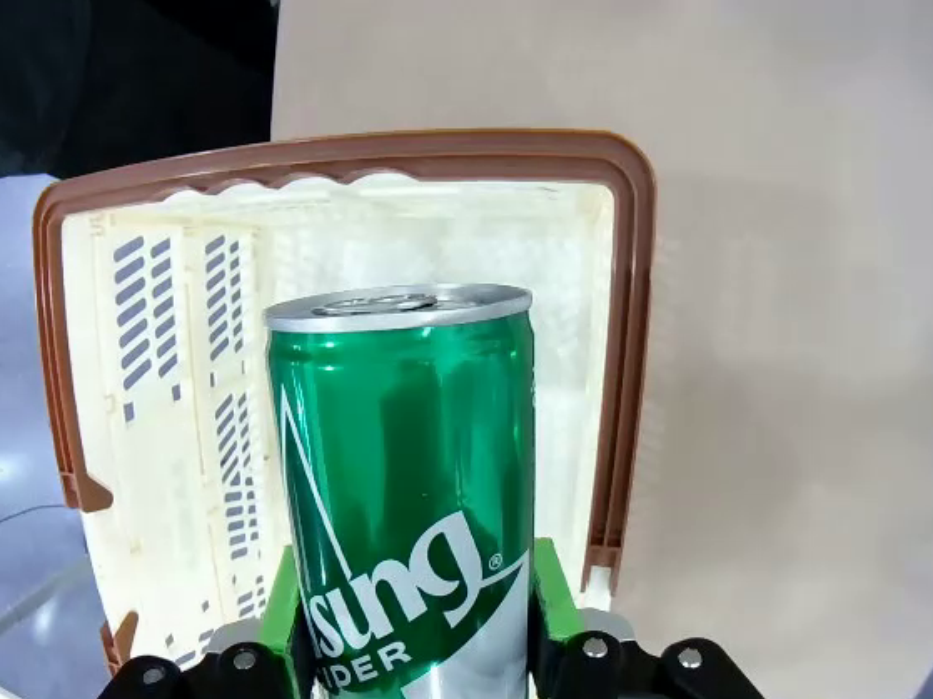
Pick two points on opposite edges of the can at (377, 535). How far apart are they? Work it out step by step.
True size ≈ 4.5 cm
Endpoints: (294, 539), (531, 530)
Size in the image = √((531 - 294)² + (539 - 530)²) = 237 px
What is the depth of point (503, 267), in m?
0.38
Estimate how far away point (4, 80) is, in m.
0.39
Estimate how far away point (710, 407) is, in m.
0.37
